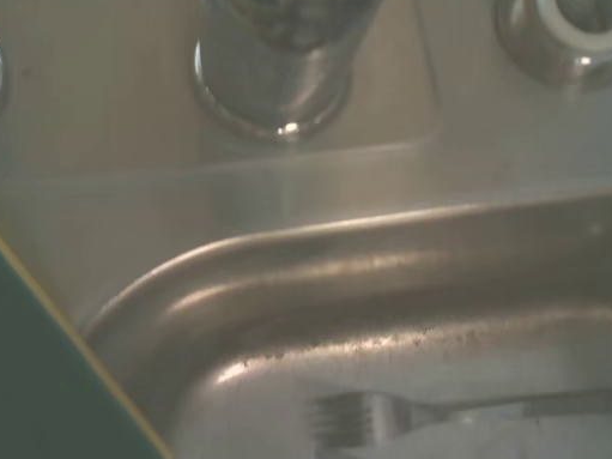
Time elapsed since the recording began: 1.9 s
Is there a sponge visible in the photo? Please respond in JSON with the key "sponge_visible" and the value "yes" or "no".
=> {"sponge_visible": "no"}
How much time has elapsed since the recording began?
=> The time elapsed since the recording began is 1.9 seconds.
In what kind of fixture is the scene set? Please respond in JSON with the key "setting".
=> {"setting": "metal sink"}
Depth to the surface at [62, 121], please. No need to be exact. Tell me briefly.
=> The camera depth at the surface at [62, 121] is 17 inches.
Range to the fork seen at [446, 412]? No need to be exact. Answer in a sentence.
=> The fork seen at [446, 412] is at a depth of 17 inches.
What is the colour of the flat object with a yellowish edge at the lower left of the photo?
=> The flat object is dark green.
